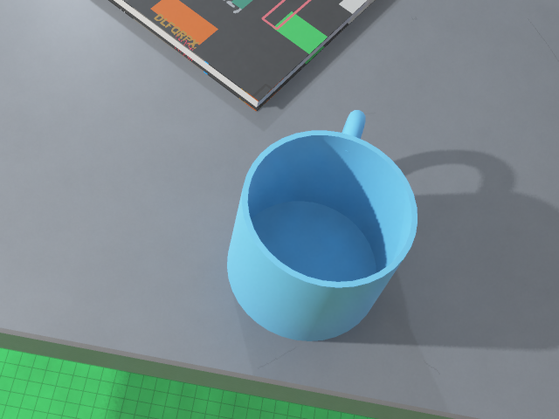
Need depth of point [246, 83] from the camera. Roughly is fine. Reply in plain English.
Maybe 0.52 meters.
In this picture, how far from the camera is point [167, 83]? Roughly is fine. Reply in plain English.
About 0.53 meters.
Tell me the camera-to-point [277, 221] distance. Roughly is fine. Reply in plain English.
The camera is 0.49 meters from point [277, 221].
